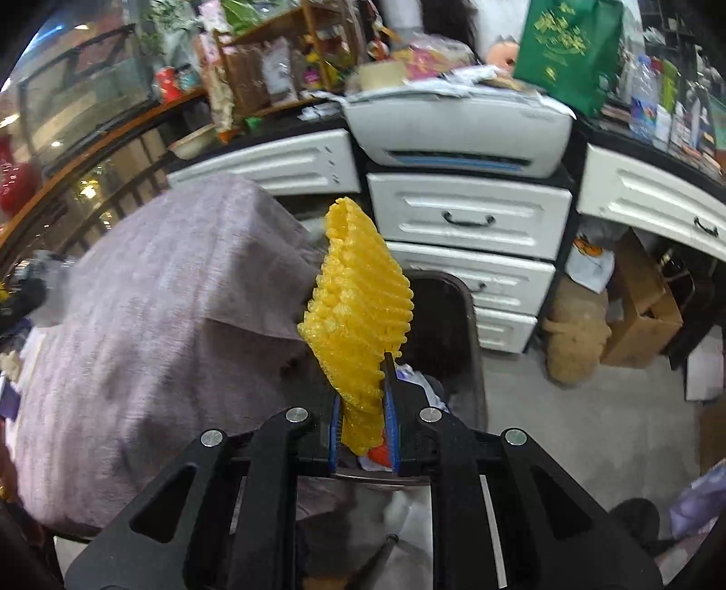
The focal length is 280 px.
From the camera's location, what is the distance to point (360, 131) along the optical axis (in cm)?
47.5

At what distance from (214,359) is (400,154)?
0.480 meters

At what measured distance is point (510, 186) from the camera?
457 millimetres

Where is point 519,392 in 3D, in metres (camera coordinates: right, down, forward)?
(0.487, 0.311, 0.740)

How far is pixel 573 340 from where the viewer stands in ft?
2.023

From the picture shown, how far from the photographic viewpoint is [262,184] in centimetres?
68.4

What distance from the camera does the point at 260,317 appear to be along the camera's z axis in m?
0.265

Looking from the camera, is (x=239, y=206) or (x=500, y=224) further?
(x=500, y=224)

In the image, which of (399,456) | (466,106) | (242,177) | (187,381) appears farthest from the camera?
(242,177)

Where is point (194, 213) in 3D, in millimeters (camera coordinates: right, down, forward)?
(-268, -127, 370)

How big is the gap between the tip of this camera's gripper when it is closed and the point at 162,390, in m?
0.155

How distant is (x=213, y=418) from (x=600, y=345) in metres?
0.901

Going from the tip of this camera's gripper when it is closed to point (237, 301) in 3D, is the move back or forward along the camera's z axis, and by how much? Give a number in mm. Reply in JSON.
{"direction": "forward", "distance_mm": 106}

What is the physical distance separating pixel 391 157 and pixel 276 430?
541mm

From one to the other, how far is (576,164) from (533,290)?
0.321 metres

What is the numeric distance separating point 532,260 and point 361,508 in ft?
2.559

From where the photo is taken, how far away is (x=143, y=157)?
1083 mm

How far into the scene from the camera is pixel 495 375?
0.803m

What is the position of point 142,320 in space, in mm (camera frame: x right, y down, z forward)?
(-218, 26, 210)

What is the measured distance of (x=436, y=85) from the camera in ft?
1.236

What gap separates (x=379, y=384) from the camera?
0.104 meters

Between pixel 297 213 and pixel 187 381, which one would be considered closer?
pixel 187 381

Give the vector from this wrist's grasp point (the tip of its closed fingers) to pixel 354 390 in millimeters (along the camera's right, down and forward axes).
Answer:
(-5, -2, -33)

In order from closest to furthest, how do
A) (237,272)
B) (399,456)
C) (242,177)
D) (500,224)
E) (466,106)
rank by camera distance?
(399,456), (237,272), (466,106), (242,177), (500,224)

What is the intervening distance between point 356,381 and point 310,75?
91.6 centimetres

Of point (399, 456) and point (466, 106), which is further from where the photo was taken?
point (466, 106)

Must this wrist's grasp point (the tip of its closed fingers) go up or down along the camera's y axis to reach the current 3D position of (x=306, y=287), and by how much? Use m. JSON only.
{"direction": "up", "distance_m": 0.044}
